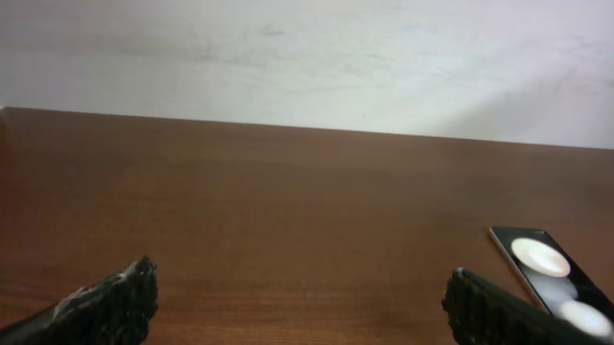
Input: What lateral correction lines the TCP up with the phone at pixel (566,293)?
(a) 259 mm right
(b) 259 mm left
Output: a
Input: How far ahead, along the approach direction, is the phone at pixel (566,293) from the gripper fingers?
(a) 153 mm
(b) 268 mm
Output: a
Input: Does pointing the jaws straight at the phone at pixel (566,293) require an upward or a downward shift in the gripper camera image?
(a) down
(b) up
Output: a
